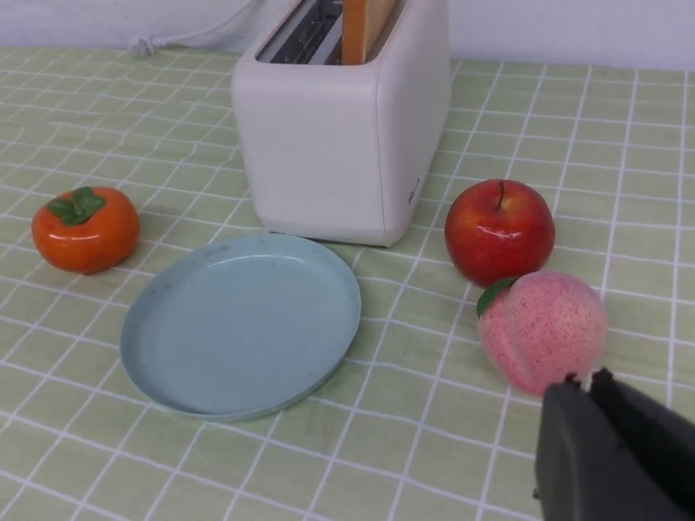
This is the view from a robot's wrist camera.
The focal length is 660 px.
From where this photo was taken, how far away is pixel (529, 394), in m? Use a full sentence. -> Pixel (529, 394) appears at a camera distance of 0.428 m.
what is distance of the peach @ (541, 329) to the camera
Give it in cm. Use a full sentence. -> The camera is separated from the peach @ (541, 329) by 40.9 cm.
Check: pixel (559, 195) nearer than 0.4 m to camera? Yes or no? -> No
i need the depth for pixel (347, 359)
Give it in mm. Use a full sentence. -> Pixel (347, 359) sits 490 mm from the camera.
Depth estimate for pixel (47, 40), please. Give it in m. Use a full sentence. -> Along the camera's viewing axis, pixel (47, 40) is 1.050 m out.
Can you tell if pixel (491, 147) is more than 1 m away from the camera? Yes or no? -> No
